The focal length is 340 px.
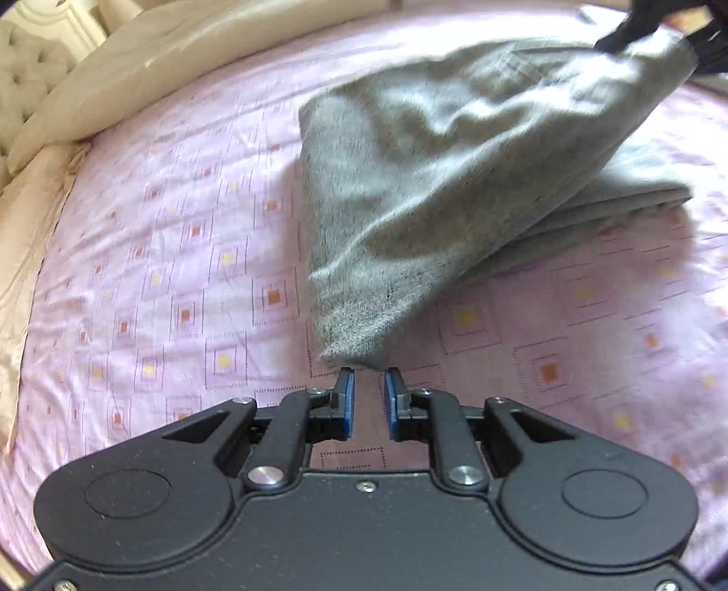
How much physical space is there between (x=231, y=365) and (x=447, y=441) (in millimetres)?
178

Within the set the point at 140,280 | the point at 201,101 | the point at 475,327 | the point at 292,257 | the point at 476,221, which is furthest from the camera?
the point at 201,101

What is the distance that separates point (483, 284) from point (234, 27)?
631 millimetres

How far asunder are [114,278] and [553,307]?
40.0 centimetres

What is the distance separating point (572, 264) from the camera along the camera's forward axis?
0.19 meters

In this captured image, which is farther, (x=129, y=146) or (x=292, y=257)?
(x=129, y=146)

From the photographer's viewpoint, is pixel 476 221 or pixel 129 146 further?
pixel 129 146

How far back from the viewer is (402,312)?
15.7cm

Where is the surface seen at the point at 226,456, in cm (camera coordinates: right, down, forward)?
(-3.3, 3.7, 6.9)

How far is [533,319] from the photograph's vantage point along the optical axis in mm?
186

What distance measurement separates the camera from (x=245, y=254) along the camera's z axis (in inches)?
9.86

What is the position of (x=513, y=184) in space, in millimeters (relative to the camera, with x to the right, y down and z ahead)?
(74, -57, 151)

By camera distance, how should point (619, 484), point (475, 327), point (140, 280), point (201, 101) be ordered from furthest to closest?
1. point (201, 101)
2. point (140, 280)
3. point (475, 327)
4. point (619, 484)

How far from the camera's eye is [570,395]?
0.16 metres

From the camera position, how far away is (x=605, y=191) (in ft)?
0.62

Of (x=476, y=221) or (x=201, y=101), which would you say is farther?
(x=201, y=101)

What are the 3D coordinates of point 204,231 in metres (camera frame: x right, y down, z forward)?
(-0.146, -0.061, 0.277)

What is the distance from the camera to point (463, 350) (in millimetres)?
189

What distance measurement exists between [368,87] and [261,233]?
0.495 ft

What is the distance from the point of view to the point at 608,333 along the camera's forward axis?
17.2 centimetres

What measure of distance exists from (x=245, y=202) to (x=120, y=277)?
16.4 cm

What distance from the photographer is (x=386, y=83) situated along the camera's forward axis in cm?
23.7

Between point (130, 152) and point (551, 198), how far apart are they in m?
0.60
